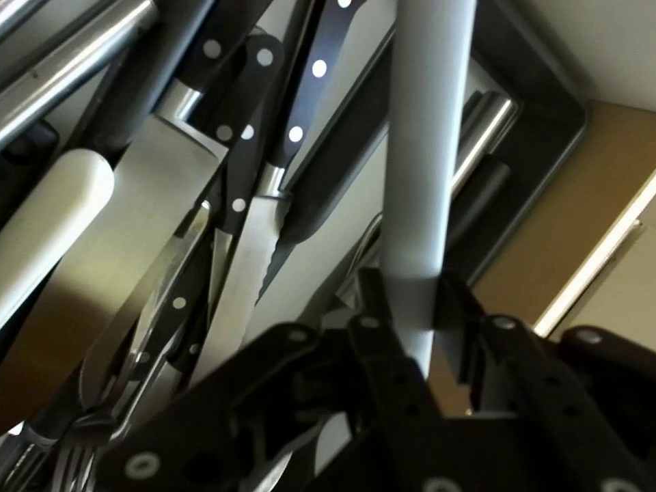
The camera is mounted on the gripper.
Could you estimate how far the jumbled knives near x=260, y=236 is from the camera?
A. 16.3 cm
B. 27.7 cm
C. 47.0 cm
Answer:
B
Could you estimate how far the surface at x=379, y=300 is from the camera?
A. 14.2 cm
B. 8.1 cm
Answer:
A
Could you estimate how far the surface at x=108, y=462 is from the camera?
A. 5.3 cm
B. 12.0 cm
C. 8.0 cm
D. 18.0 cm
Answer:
C
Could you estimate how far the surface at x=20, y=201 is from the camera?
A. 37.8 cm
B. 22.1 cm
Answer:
B
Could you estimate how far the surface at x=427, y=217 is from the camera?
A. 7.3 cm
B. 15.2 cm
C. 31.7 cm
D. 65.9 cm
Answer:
B
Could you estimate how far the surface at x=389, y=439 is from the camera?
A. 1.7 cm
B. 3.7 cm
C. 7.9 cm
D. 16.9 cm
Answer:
C
